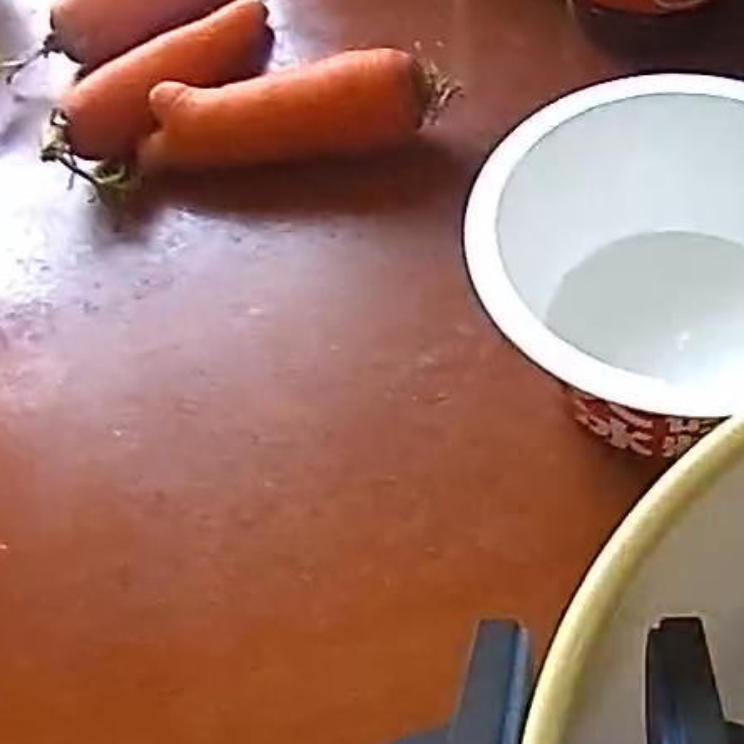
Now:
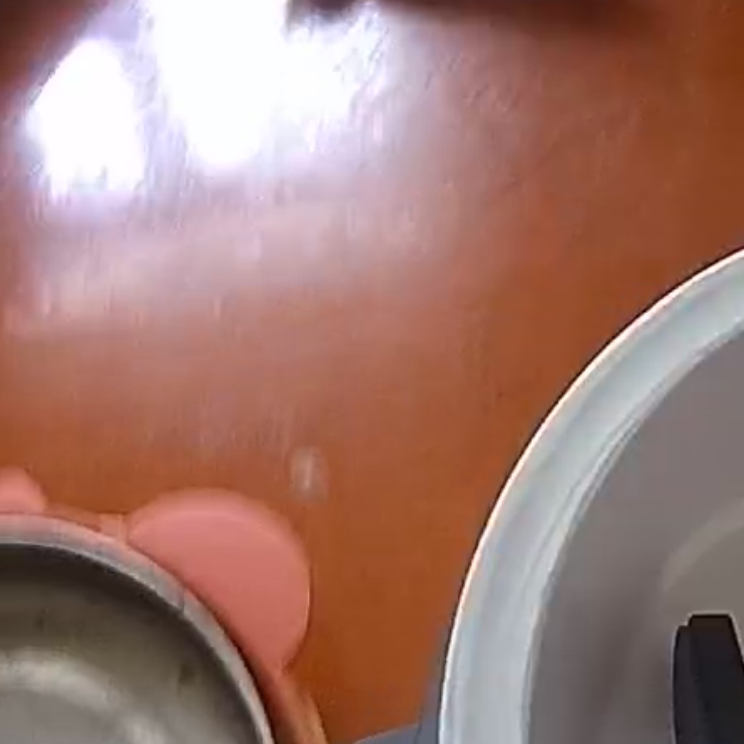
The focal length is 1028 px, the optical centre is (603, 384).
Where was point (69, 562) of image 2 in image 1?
out of view
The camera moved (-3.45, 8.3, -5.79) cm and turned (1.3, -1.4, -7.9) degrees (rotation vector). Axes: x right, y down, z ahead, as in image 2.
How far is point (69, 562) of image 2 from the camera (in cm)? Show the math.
Same point in image 1: out of view, so can't triangulate
Estimated depth ≈ 19.8 cm
